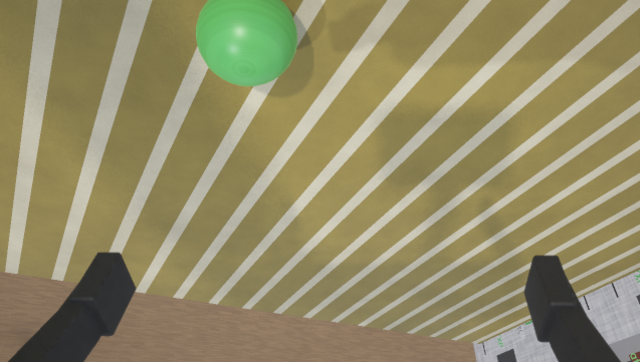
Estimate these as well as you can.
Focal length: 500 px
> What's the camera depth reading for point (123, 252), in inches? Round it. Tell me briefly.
Measured from the camera, point (123, 252) is 16 in away.
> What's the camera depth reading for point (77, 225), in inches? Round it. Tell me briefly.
Measured from the camera, point (77, 225) is 15 in away.
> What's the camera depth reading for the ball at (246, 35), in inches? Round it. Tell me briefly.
Measured from the camera, the ball at (246, 35) is 8 in away.
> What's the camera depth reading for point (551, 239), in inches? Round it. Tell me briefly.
Measured from the camera, point (551, 239) is 16 in away.
